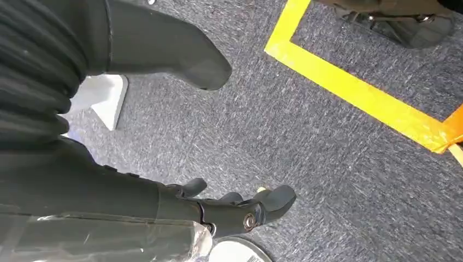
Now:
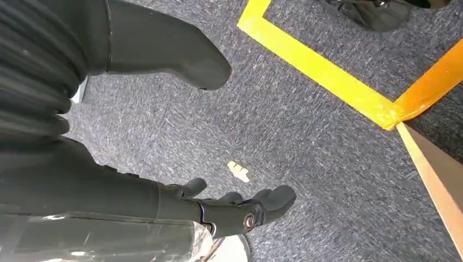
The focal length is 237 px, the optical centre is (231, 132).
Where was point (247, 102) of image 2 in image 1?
[276, 126]
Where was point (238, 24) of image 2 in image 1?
[265, 49]
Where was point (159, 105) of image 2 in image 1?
[187, 130]
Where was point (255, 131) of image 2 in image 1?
[286, 156]
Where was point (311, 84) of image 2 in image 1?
[345, 105]
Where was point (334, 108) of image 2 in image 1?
[372, 130]
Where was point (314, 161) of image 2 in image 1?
[353, 188]
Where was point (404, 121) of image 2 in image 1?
[458, 143]
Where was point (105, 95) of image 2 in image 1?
[136, 122]
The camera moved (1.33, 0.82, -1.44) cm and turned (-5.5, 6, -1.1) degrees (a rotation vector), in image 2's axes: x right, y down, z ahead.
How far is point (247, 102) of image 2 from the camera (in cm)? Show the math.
Same point in image 1: (276, 126)
Lens distortion: small
With the camera's turn undone = (276, 126) rotated by (5.5, -6, 1.1) degrees = (251, 104)
Disparity in x = 251 - 247 = 4 px, too small to triangulate
Depth by eye ≈ 77.3 cm
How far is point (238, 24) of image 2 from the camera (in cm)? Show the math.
Same point in image 1: (265, 49)
Lens distortion: small
With the camera's turn undone = (265, 49) rotated by (5.5, -6, 1.1) degrees = (243, 24)
Disparity in x = 243 - 238 = 5 px, too small to triangulate
Depth by eye ≈ 73.1 cm
